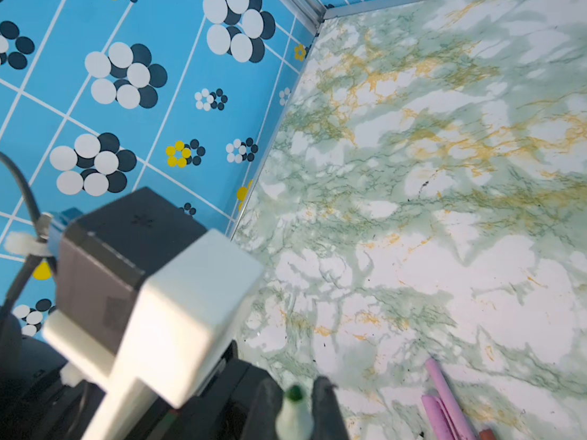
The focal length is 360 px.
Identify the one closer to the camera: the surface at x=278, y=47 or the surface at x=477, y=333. the surface at x=477, y=333
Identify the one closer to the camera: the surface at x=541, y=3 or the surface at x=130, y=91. the surface at x=541, y=3
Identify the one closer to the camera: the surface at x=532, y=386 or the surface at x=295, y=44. the surface at x=532, y=386
